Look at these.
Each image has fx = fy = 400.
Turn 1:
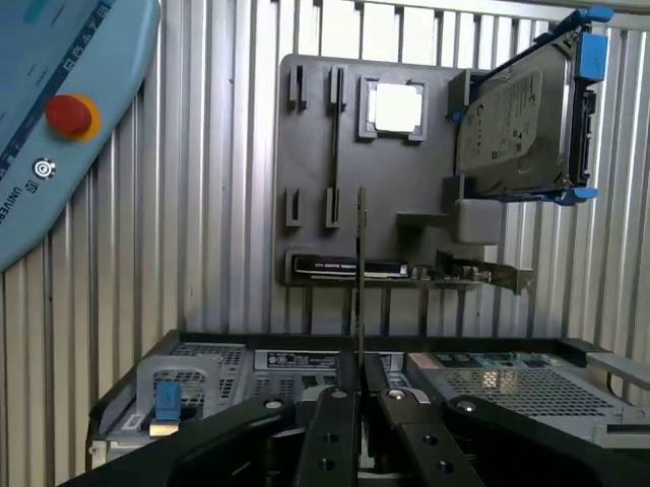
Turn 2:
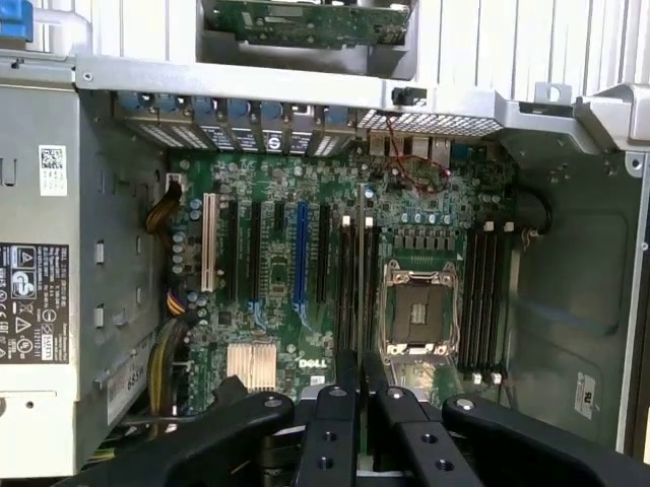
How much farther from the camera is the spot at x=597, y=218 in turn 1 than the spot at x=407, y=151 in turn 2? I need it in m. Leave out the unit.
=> 0.07
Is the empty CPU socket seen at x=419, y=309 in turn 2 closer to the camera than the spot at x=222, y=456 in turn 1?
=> No.
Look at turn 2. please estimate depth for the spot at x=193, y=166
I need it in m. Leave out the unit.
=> 0.35
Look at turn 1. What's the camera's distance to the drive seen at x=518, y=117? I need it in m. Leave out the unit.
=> 0.29
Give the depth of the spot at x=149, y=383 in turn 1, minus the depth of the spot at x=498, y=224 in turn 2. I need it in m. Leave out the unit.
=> -0.14
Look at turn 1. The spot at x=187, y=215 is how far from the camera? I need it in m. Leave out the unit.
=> 0.37
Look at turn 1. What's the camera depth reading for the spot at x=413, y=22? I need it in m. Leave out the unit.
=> 0.38
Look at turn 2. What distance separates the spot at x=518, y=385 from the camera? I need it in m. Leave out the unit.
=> 0.38
